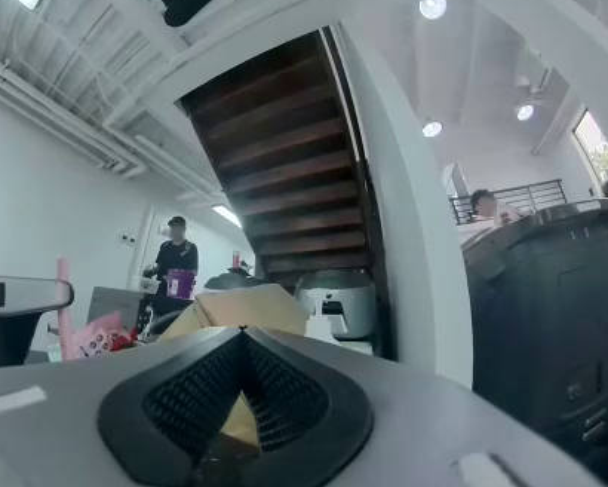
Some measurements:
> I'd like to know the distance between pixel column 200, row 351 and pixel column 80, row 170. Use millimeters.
2768 millimetres
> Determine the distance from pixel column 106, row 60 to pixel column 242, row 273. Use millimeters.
2045 millimetres
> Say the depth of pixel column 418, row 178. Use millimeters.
639 millimetres
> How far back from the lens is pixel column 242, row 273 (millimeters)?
1585 millimetres
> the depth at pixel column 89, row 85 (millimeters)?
1078 millimetres
